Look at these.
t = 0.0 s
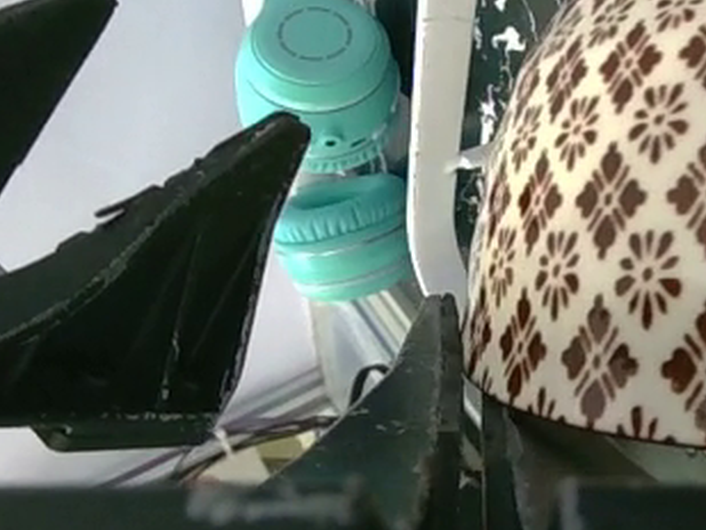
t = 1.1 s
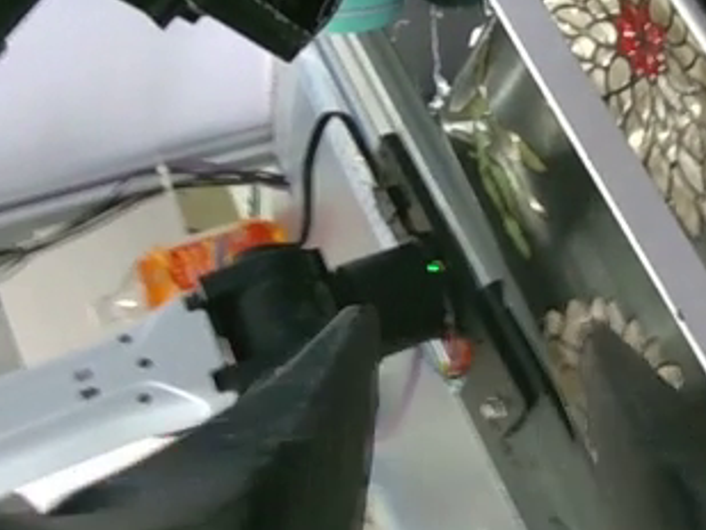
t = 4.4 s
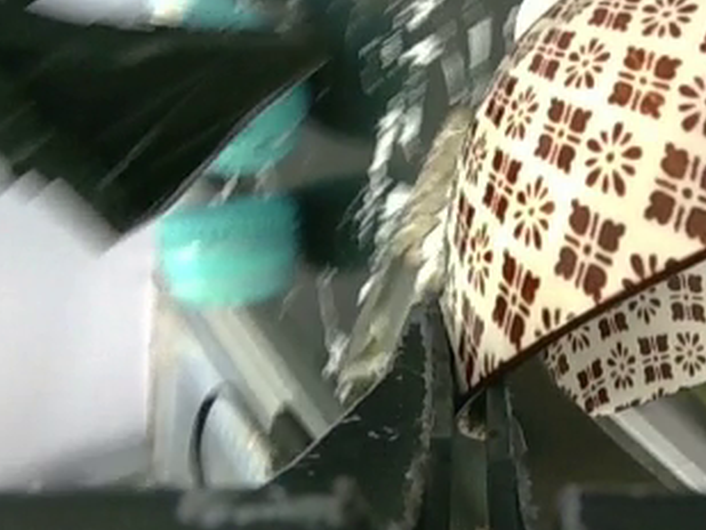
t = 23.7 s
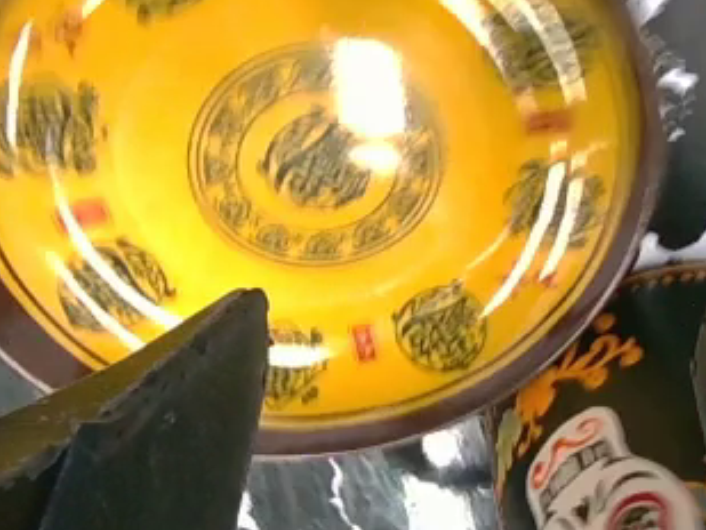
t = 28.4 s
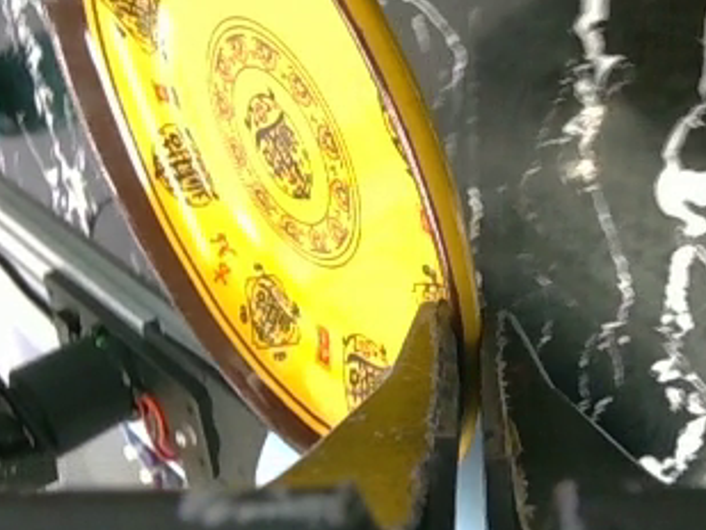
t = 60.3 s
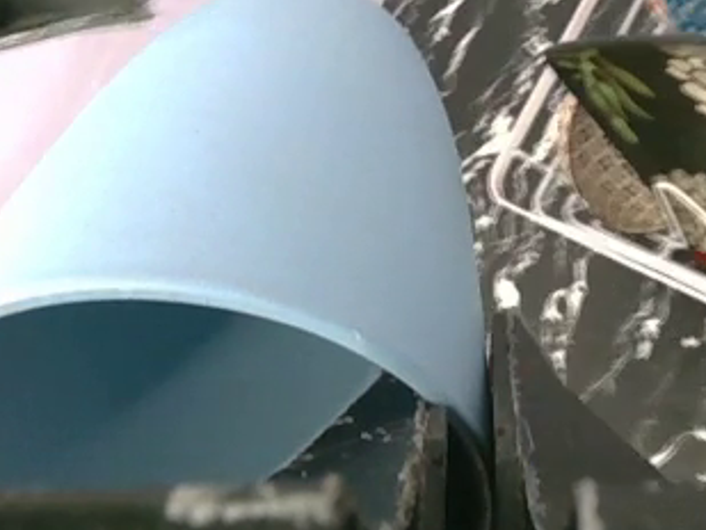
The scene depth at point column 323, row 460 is 85 millimetres.
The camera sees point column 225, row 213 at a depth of 107 millimetres.
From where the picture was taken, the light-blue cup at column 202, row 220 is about 105 millimetres away.
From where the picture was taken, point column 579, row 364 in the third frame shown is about 168 millimetres away.
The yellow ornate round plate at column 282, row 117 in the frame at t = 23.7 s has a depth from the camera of 190 millimetres.
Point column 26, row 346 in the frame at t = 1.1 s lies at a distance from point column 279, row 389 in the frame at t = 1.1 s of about 826 millimetres.
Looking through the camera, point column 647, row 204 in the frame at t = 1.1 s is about 154 millimetres away.
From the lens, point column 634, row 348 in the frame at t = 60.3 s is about 570 millimetres away.
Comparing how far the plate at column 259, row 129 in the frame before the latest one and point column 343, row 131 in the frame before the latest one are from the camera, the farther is the plate at column 259, row 129 in the frame before the latest one.
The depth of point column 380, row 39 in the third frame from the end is 181 millimetres.
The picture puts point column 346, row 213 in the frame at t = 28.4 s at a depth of 178 millimetres.
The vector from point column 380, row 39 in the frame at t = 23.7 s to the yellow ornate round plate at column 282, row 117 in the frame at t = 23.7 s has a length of 27 millimetres.
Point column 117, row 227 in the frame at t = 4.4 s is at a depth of 260 millimetres.
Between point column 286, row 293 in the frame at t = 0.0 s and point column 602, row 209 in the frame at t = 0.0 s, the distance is 722 millimetres.
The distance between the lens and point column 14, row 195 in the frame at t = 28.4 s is 677 millimetres.
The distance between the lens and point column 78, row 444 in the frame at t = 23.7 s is 92 millimetres.
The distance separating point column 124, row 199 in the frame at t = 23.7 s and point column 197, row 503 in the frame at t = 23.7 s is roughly 95 millimetres.
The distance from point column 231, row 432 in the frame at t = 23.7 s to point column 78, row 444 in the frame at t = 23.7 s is 45 millimetres.
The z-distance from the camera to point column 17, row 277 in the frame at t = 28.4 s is 751 millimetres.
